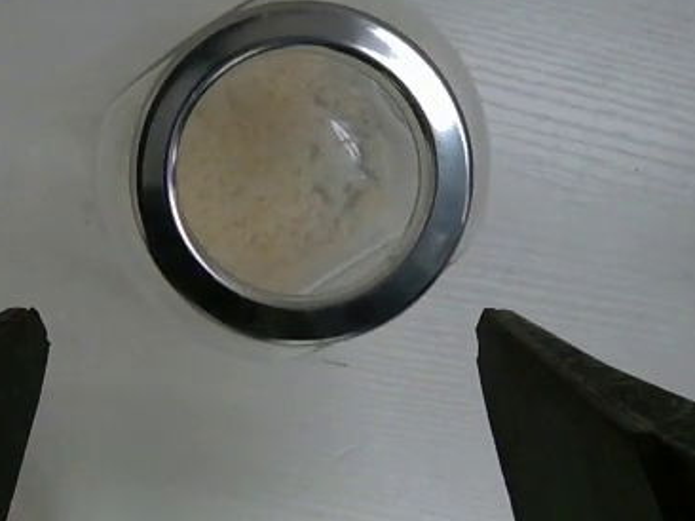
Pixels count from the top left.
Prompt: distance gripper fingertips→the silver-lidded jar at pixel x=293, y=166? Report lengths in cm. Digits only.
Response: 10.5

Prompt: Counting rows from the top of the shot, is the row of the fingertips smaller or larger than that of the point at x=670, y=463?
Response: smaller

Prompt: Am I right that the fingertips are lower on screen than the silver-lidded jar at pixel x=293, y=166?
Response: yes

